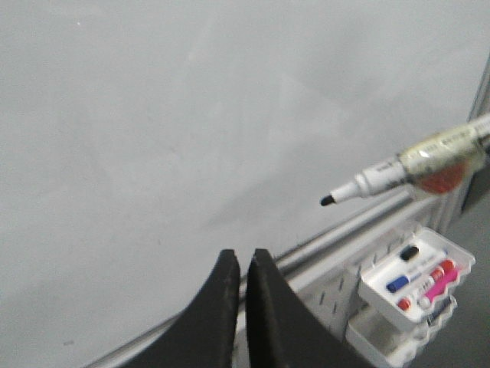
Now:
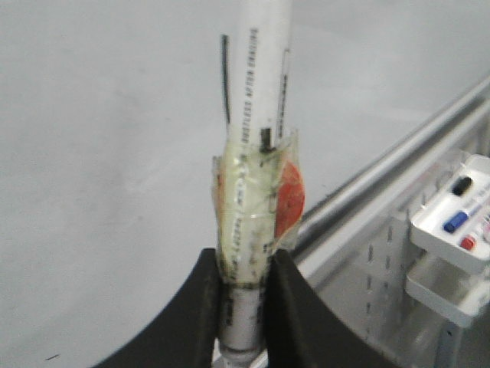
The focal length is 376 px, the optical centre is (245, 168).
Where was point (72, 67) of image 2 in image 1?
[147, 132]
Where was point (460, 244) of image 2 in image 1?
[397, 304]
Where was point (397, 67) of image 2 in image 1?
[373, 152]
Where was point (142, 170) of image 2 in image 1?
[171, 207]
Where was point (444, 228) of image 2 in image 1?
[387, 287]
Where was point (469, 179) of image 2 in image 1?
[416, 249]
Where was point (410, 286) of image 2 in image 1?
[349, 332]
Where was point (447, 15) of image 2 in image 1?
[420, 116]
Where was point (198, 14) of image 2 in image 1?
[237, 103]
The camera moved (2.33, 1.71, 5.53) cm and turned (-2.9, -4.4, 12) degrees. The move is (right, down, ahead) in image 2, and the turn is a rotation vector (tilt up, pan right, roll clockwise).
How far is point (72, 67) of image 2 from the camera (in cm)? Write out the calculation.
Match in image 1: (147, 132)
Lens distortion: small
With the camera's turn undone = (147, 132) rotated by (2.9, 4.4, -12) degrees = (170, 132)
Disparity in x = 170 - 72 = 98 px
Pixels from centre = 170 - 245 = -75 px
Depth = (focal length * move right - pixels from centre * move ahead) / disparity = (376 * 2.33 - (-75) * 5.53) / 98 = (876.08 - (-414.75)) / 98 = 1290.83 / 98 = 13.2 cm
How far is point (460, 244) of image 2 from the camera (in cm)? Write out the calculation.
Match in image 1: (397, 304)
Lens distortion: small
With the camera's turn undone = (397, 304) rotated by (2.9, 4.4, -12) degrees = (453, 249)
Disparity in x = 453 - 460 = -7 px, too small to triangulate
Estimated depth ~ 41.7 cm
